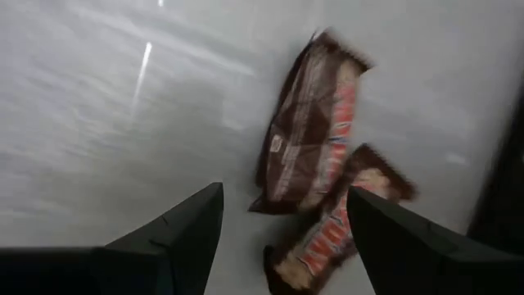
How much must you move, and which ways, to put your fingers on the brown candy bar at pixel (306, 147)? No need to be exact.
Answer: Right 0.01 meters, up 0.01 meters and forward 0.03 meters
